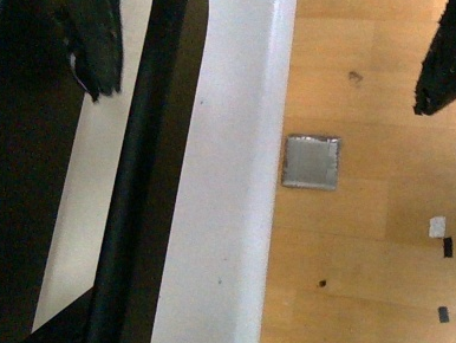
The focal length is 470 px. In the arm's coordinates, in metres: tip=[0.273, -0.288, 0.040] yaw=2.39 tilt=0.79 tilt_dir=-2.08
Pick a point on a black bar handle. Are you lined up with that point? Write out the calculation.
Black bar handle: at (148, 174)
Where the gripper would land if lowered vertically: (383, 282)
Gap right in the image ≈ -0.028 m
Gap up in the image ≈ 0.015 m
Image right, in the arm's axes = (cos(yaw), sin(yaw)) = (cos(2.39), sin(2.39)) = (-0.731, 0.683)
Image up, in the arm's axes = (-sin(yaw), cos(yaw)) = (-0.683, -0.731)
Move = gap right · image right + gap up · image up = -0.028 · (-0.731, 0.683) + 0.015 · (-0.683, -0.731) = (0.010, -0.030) m
Goal = tip + move = (0.273, -0.288) + (0.010, -0.030) = (0.283, -0.318) m
Distance to move = √(0.010² + (-0.030)²) = 0.032 m
Lined up (within 0.02 m)? 0.032 ≥ 0.02, so no
